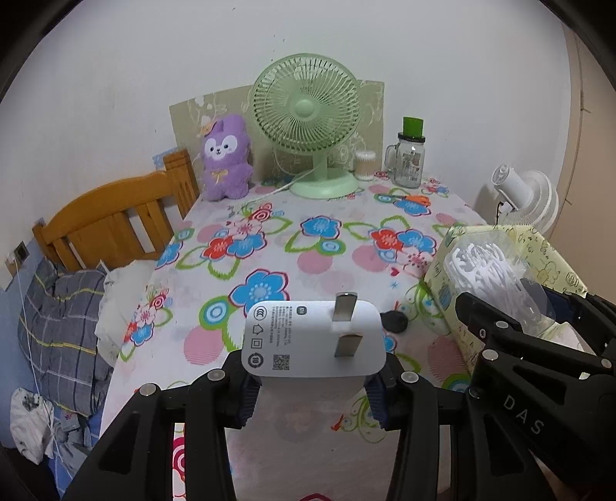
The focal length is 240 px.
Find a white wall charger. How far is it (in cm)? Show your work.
Pixel: (314, 339)
Endpoints: (243, 338), (385, 333)
Size in the image = √((385 - 243)² + (338 - 333)²) = 142 px
Physical size ≈ 4.7 cm
Distance from the camera = focal length × physical size / size in the image = 240 × 4.7 / 142 = 7.9 cm
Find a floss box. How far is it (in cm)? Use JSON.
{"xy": [489, 278], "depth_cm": 12.9}
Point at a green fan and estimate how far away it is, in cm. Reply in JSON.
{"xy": [308, 116], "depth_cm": 36.7}
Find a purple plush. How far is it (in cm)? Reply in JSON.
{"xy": [225, 158], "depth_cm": 50.7}
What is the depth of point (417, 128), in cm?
46.0
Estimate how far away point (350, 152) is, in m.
0.626
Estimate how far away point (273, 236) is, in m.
0.423
